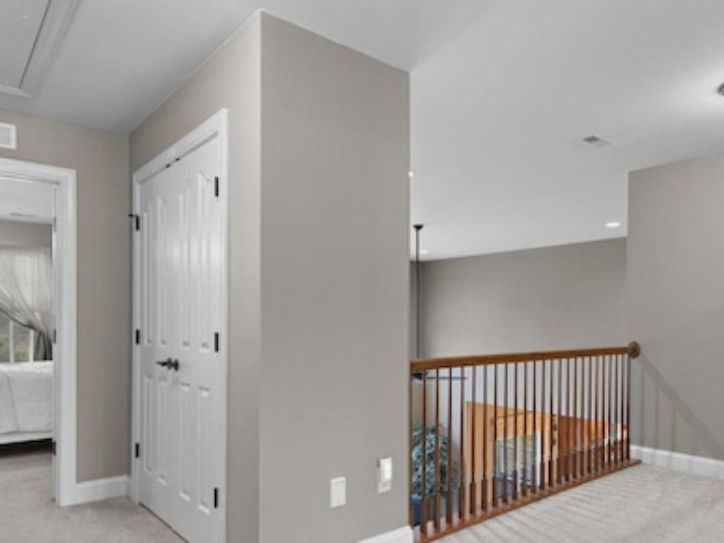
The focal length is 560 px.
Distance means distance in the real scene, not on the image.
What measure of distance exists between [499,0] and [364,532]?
7.51 feet

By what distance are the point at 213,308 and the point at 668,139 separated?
10.4ft

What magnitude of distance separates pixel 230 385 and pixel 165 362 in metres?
0.76

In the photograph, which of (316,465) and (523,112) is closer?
(316,465)

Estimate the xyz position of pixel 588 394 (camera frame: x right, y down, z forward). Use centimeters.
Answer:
(182, 100, 440)

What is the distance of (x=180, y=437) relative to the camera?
2813 mm

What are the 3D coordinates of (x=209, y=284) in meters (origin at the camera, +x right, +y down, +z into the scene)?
(-0.71, 0.07, 2.60)

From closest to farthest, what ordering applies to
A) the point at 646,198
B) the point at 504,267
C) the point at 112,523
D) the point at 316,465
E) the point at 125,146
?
1. the point at 316,465
2. the point at 112,523
3. the point at 125,146
4. the point at 646,198
5. the point at 504,267

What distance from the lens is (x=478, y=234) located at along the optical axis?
7.89m

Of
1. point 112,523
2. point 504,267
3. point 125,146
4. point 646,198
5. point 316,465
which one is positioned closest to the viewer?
point 316,465

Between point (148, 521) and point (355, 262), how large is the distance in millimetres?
1891

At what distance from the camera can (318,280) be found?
237cm

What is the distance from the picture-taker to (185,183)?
9.52 feet

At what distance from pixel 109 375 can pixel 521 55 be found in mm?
3000

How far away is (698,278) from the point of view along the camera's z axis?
4.07 meters

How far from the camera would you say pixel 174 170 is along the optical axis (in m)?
3.02

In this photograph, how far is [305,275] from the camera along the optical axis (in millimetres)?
2327

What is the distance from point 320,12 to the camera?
90.0 inches

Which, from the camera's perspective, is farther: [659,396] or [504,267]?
[504,267]

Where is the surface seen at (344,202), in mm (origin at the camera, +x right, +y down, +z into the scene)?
(-78, -299, 2491)

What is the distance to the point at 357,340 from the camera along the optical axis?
2478 millimetres

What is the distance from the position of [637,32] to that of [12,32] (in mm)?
2675

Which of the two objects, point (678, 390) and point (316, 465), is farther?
point (678, 390)
